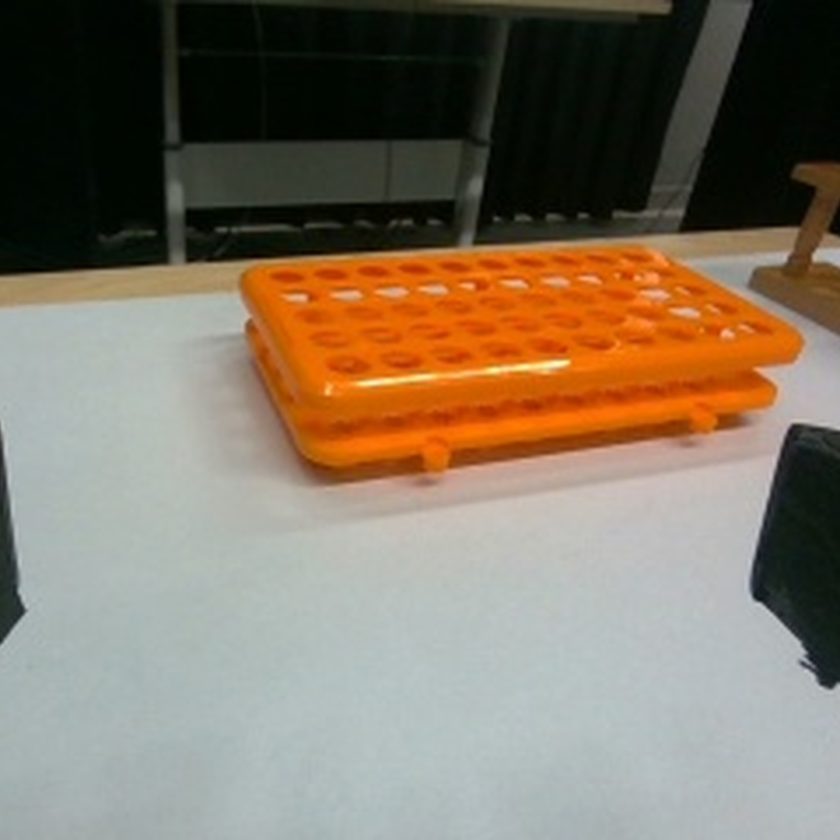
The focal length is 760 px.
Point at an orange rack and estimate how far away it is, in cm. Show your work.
Location: (509, 344)
Edges: (261, 372), (799, 342)
Apparent size = √((799 - 261)² + (372 - 342)²) = 539 px
True size ≈ 24.8 cm
Distance from the camera = focal length · true size / apparent size = 760 · 24.8 / 539 = 35.0 cm
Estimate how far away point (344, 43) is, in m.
1.987
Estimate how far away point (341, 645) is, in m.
0.243
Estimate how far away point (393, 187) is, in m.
1.943
